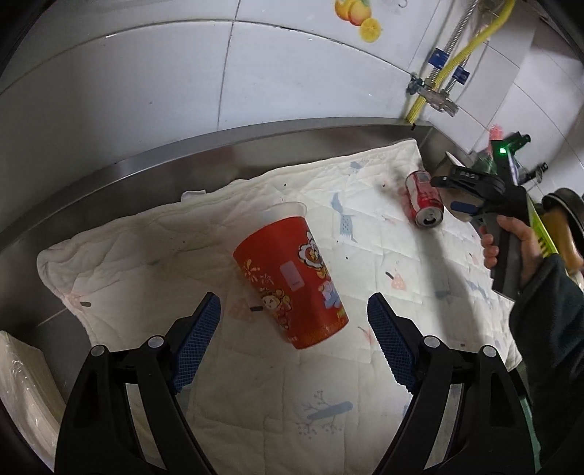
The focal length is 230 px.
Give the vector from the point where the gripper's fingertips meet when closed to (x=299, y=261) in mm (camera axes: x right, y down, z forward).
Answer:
(5, -15, 48)

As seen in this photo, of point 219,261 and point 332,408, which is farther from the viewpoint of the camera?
point 219,261

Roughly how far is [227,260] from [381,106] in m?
0.356

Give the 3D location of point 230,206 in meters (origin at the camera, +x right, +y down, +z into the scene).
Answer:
(-0.061, -0.029, 0.210)

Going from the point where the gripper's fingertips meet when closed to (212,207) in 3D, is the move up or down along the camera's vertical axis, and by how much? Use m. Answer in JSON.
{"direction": "up", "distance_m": 0.060}

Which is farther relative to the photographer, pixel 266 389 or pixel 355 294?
pixel 355 294

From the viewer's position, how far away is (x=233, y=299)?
0.692 ft

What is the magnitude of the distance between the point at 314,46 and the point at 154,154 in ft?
0.606

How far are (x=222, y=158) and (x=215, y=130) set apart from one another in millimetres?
31

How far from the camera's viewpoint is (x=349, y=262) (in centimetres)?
27.9

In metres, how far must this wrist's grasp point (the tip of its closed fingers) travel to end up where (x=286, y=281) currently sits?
0.044

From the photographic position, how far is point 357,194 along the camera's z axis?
368 mm

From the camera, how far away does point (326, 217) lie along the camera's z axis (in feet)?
1.028

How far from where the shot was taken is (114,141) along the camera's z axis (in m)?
0.123

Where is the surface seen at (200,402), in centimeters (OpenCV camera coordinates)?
(-8.1, 14.4, 14.3)

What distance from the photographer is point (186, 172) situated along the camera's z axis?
0.563 feet

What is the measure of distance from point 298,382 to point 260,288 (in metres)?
0.099

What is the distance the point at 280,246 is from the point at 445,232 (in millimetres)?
387

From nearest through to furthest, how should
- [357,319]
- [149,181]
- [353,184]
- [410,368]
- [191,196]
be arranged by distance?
1. [410,368]
2. [149,181]
3. [191,196]
4. [357,319]
5. [353,184]

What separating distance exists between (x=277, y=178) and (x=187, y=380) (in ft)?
0.722

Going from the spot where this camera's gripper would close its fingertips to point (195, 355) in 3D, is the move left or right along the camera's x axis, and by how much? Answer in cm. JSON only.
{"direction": "left", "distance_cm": 4.0}

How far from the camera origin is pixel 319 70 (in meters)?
0.199

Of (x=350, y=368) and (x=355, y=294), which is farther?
(x=355, y=294)

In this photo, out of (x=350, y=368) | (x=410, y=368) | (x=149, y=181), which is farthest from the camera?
(x=350, y=368)

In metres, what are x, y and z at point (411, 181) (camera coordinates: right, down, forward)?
(0.229, -0.107, 0.386)

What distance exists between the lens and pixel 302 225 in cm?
19.4

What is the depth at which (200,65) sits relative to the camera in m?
0.125
